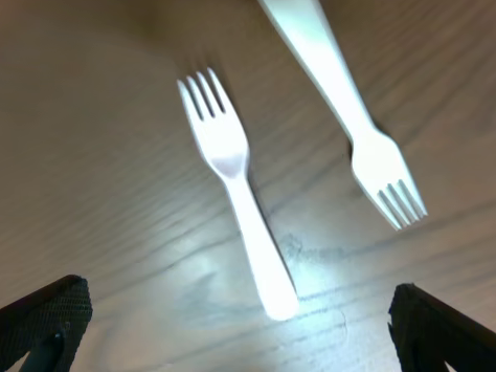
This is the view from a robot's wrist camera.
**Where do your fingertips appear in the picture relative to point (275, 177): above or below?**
below

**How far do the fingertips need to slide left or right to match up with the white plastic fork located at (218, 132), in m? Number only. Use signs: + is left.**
0.011

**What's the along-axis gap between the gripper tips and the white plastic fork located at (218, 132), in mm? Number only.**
104

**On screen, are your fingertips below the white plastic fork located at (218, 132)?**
yes

